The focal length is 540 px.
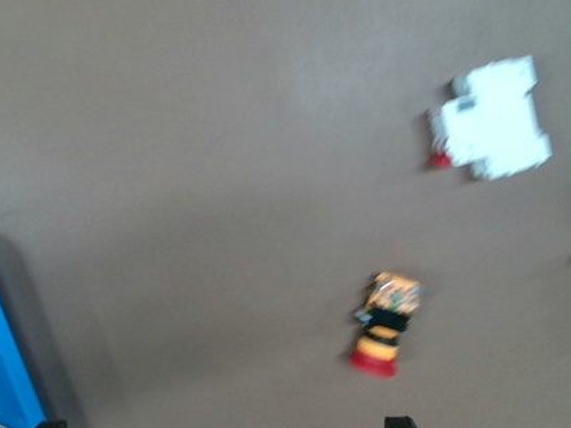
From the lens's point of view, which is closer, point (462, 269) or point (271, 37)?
point (271, 37)

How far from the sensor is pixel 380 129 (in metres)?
0.42

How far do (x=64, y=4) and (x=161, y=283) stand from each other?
0.23m

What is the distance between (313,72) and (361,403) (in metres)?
0.27

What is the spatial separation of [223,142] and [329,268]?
13.1cm

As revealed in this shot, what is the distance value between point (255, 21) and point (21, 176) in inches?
8.62

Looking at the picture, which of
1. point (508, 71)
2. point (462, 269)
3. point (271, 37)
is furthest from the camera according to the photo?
point (462, 269)

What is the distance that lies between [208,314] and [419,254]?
177mm

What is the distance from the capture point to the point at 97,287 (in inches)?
16.88

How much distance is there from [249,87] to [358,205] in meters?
0.12

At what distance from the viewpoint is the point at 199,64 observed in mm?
409

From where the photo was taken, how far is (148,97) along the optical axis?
0.41 metres

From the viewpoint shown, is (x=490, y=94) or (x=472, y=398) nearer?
(x=490, y=94)

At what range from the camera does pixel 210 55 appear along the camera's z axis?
408 millimetres

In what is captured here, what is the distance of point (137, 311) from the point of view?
43.2 cm

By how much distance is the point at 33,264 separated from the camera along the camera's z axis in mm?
425

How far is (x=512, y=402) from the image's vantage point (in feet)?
1.48

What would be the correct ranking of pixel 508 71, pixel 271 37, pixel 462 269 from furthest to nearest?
1. pixel 462 269
2. pixel 271 37
3. pixel 508 71

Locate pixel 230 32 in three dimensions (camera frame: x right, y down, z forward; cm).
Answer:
(-4.2, -13.7, 40.6)

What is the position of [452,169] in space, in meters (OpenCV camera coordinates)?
(0.130, -0.035, 0.424)

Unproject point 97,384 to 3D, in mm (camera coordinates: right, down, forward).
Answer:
(-159, 144, 439)

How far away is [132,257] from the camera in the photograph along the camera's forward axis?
42.6 centimetres

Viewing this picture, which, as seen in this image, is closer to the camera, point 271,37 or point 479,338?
point 271,37
